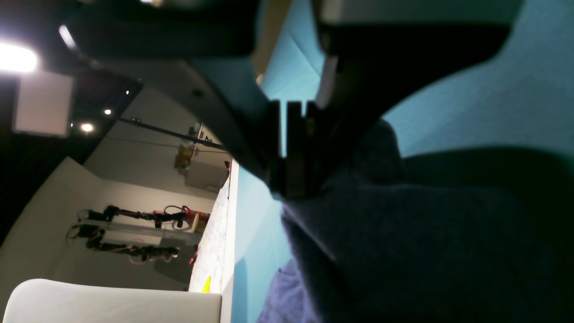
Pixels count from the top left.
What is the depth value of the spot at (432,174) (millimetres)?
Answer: 157mm or so.
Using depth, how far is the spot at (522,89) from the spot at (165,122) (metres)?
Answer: Straight line: 4.600m.
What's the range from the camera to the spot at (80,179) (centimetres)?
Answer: 323.2cm.
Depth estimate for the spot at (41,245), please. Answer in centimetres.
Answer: I'd estimate 269.4cm.
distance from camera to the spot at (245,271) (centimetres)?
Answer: 50.4cm, roughly.
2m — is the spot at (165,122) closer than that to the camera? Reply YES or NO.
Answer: NO
